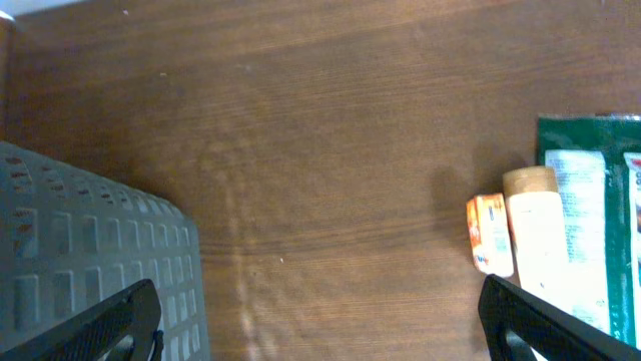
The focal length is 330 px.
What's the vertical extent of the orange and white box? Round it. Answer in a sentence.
In this pose, the height of the orange and white box is 2 inches.
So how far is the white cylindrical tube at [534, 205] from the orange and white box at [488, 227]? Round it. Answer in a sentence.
The vector from the white cylindrical tube at [534, 205] to the orange and white box at [488, 227] has a length of 2 inches.
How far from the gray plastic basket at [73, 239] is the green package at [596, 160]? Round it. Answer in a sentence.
The green package at [596, 160] and the gray plastic basket at [73, 239] are 18 inches apart.
